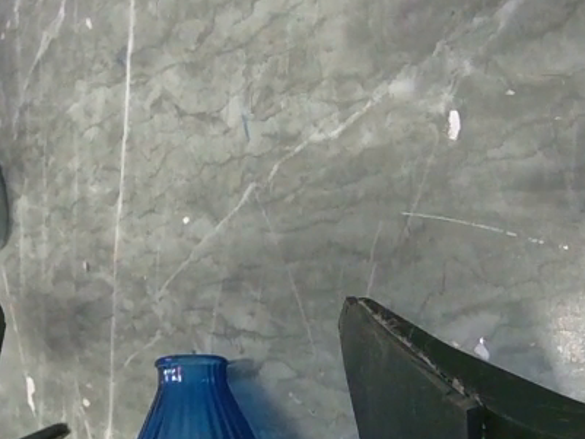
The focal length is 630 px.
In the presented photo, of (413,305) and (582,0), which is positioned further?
(413,305)

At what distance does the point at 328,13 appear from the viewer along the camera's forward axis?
0.208 m

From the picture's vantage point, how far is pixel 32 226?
0.377m

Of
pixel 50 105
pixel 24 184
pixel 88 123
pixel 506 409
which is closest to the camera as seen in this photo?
pixel 506 409

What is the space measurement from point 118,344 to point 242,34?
0.188 m

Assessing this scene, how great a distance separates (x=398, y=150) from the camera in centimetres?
20.3

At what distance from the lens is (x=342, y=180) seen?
8.62 inches

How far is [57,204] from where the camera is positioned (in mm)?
350

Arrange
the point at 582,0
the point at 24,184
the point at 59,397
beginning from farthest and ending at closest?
the point at 59,397, the point at 24,184, the point at 582,0

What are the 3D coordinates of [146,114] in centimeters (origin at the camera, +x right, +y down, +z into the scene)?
(-6.6, -4.7, 28.0)

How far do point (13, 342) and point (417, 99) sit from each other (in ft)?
1.181

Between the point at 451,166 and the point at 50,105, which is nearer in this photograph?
the point at 451,166

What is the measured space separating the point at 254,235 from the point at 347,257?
0.144ft

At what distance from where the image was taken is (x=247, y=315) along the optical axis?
0.264 meters

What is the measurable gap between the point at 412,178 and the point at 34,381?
33.6 centimetres

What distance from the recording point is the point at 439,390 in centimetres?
9.3

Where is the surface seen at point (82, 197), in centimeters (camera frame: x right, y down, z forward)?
(-11.4, -1.2, 33.0)

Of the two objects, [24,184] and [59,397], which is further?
[59,397]

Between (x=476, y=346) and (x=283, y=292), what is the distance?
3.00 inches

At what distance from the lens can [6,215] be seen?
1.289 ft

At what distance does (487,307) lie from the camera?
19.5cm

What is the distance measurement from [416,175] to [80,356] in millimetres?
256

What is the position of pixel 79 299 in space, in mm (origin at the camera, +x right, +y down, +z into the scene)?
(-124, 47, 355)
